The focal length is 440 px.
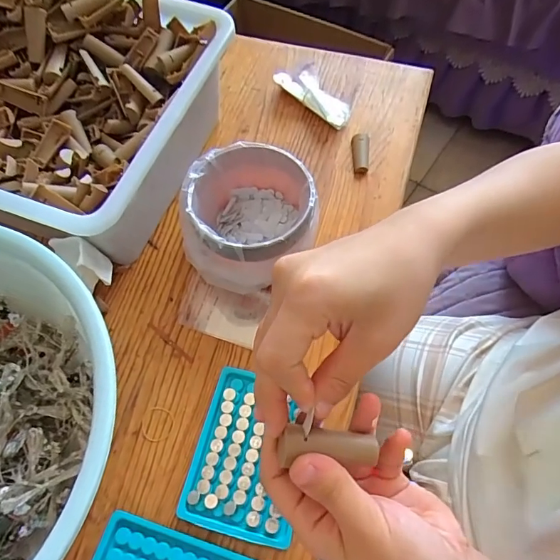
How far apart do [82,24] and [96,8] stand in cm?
2.2

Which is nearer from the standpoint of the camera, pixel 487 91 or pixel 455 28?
pixel 455 28

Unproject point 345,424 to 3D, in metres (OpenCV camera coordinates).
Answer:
(0.034, 0.076, 0.230)

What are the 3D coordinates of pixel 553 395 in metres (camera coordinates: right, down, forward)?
(0.196, 0.084, 0.320)

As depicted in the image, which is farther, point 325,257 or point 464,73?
point 464,73

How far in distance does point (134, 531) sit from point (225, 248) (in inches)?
9.59

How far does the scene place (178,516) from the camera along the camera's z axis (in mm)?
355

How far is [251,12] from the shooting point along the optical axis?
1077 millimetres

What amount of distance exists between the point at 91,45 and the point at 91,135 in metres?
0.095

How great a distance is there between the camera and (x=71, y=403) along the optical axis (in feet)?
1.170

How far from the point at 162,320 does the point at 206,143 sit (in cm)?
23.1

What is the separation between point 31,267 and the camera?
361 millimetres

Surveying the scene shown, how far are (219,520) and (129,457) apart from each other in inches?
3.82

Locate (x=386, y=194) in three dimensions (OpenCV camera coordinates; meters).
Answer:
(0.118, -0.095, 0.505)

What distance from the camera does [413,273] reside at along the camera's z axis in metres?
0.212

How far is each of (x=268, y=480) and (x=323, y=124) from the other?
1.429ft

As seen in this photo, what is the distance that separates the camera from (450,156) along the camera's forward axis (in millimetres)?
1161

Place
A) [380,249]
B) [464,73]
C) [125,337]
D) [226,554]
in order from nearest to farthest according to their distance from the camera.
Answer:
[380,249] < [226,554] < [125,337] < [464,73]

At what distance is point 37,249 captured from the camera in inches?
13.83

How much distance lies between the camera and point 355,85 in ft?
1.905

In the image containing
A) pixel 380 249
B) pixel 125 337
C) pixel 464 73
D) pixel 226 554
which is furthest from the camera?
pixel 464 73

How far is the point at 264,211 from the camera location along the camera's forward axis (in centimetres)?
47.3

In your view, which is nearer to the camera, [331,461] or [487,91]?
[331,461]
